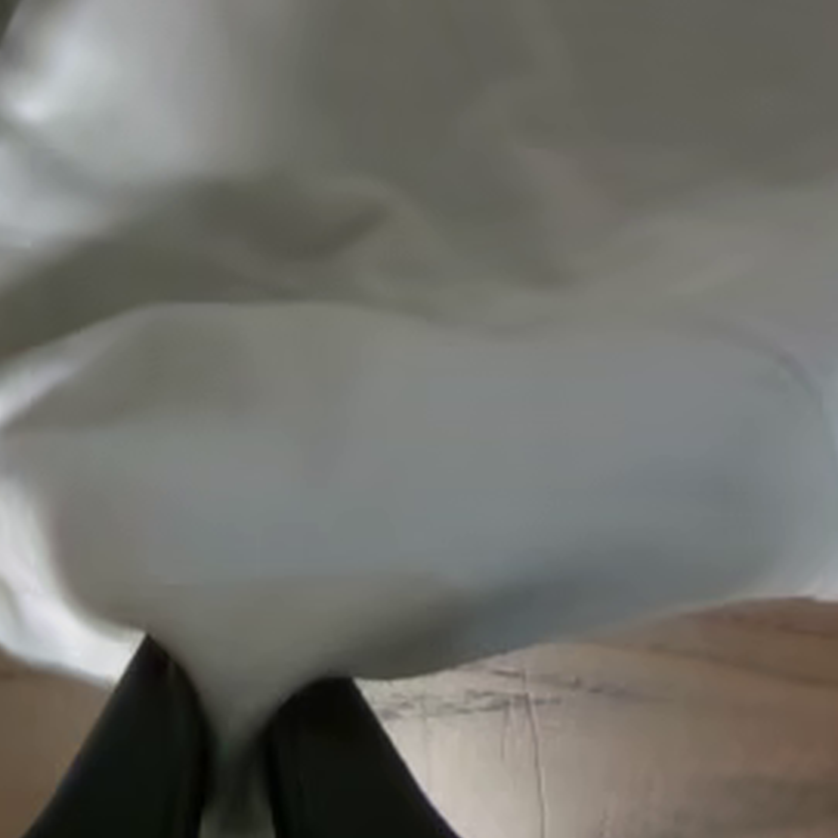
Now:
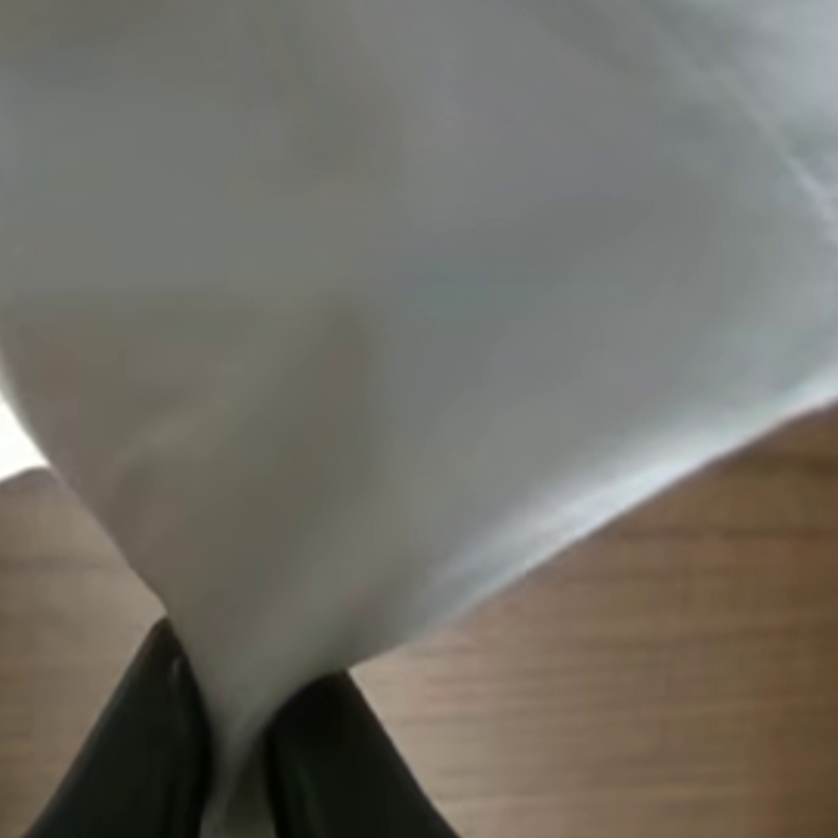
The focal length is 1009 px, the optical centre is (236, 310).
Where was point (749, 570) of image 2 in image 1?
out of view
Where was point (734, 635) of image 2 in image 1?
out of view
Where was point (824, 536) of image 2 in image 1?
out of view
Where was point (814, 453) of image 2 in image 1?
out of view
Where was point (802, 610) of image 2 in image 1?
out of view
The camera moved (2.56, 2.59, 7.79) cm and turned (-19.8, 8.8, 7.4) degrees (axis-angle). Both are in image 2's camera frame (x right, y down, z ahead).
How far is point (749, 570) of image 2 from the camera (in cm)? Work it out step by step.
Match in image 1: out of view, so can't triangulate
Depth ≈ 19.7 cm
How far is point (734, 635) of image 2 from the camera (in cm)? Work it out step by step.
Match in image 1: out of view, so can't triangulate
Depth ≈ 20.4 cm
